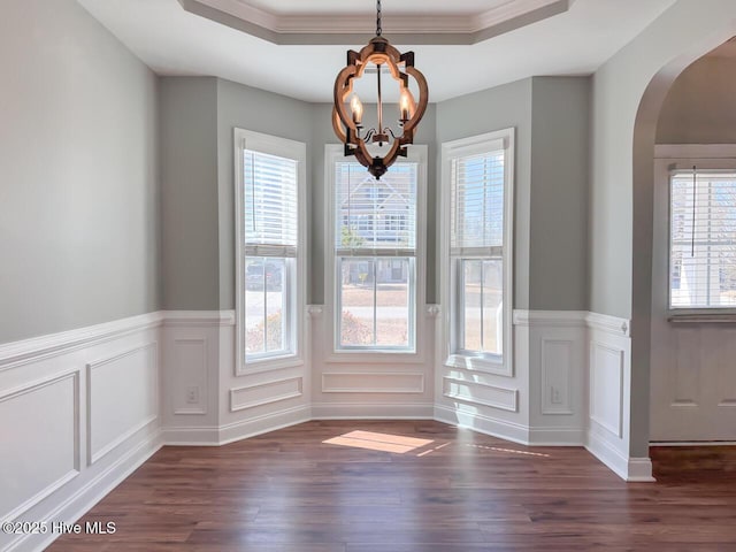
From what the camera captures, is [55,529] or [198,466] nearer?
[55,529]

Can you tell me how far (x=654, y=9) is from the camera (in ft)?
9.09

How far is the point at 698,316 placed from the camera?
12.1 ft

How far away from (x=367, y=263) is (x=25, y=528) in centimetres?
294

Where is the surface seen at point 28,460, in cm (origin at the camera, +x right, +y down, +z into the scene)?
(-160, 87, 227)

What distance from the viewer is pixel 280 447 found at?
367 centimetres

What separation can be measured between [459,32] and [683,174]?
2.04 meters

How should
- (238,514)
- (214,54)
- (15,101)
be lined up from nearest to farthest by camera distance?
(15,101) < (238,514) < (214,54)

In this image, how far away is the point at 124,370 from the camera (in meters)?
3.18

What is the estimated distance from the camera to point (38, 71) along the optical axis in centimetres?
233

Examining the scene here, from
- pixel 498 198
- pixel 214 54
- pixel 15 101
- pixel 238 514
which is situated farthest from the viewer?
pixel 498 198

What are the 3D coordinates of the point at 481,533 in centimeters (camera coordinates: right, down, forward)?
(59, 134, 251)

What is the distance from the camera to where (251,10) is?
3.03 meters

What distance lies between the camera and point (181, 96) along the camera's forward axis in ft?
12.1

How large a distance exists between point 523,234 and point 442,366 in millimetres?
1379

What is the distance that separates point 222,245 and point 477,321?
7.25 feet

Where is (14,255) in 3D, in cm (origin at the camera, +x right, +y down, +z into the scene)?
(-159, -9, 216)

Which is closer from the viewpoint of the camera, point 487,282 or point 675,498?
point 675,498

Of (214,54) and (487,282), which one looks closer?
(214,54)

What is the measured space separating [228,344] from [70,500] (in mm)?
1462

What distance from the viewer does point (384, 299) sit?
4.37 meters

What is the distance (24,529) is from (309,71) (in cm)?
327

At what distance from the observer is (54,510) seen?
2.47 m
